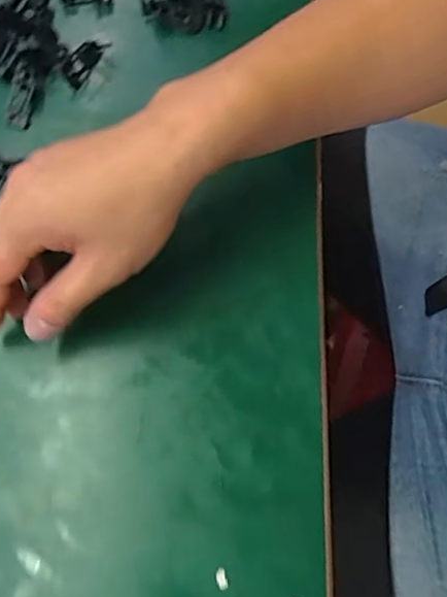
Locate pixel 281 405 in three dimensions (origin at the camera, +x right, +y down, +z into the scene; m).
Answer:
(0.035, 0.065, 0.367)

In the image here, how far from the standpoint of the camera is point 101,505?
0.345 m

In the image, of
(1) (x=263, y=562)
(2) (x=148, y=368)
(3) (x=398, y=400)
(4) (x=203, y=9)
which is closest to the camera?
(1) (x=263, y=562)

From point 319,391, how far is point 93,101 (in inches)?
10.91

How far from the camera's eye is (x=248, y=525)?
345 millimetres

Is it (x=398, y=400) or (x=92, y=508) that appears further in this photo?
(x=398, y=400)

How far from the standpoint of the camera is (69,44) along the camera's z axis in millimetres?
455

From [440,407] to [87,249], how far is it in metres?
0.308

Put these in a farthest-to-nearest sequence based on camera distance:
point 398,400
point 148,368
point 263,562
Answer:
point 398,400, point 148,368, point 263,562

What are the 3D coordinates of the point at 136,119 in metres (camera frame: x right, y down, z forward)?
(-0.050, -0.103, 0.332)

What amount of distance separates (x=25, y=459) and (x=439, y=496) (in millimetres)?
302

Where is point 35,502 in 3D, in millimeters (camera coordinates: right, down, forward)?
(-111, 119, 345)

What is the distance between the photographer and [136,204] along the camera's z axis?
0.313 m

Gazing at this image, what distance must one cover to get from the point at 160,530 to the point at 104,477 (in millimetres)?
44

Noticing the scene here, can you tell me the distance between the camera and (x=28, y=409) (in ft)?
1.197

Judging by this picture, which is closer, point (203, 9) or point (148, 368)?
point (148, 368)

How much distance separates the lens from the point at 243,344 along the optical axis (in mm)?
376

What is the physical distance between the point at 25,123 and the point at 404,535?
1.380 feet

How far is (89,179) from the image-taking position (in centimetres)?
31.1

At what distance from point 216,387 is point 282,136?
0.158 metres

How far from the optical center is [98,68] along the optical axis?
0.450m

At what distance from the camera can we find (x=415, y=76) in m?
0.356
